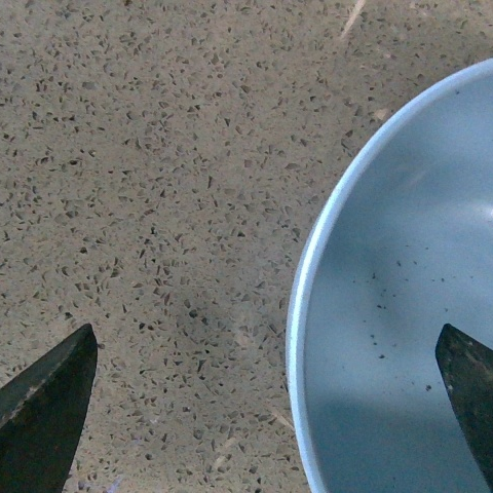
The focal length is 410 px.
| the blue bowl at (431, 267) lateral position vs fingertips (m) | right: 0.06 |
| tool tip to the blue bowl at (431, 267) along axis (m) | 0.04 |
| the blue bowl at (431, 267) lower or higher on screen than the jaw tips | higher |
